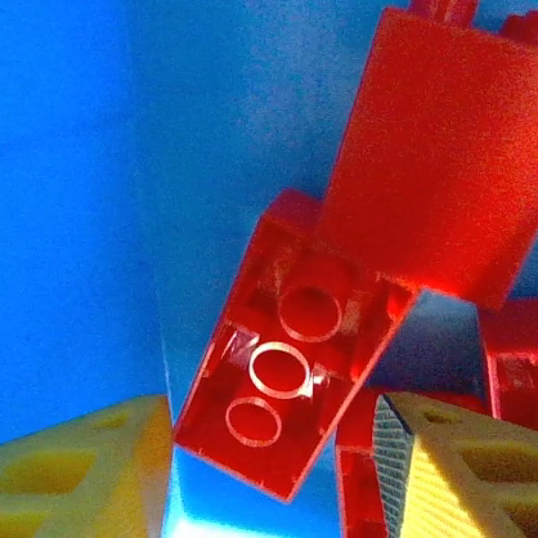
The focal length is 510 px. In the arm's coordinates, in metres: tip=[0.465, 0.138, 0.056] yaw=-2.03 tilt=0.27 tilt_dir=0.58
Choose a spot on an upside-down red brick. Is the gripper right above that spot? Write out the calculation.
Upside-down red brick: pixel (291, 364)
Going straight down, the gripper lands at: (288, 379)
Gap right in the picture: about 0.000 m
Gap up in the picture: about 0.002 m
Picture right, in the arm's axes = (cos(yaw), sin(yaw)) = (cos(-2.03), sin(-2.03)) = (-0.443, -0.896)
Picture up, in the arm's axes = (-sin(yaw), cos(yaw)) = (0.896, -0.443)
Move = gap right * picture right + gap up * picture up = 0.000 * (-0.443, -0.896) + 0.002 * (0.896, -0.443) = (0.002, -0.001) m
Goal = tip + move = (0.465, 0.138) + (0.002, -0.001) = (0.467, 0.137) m
Distance to move = sqrt(0.002^2 + (-0.001)^2) = 0.002 m
Lined up (within 0.02 m)? 0.002 < 0.02, so yes
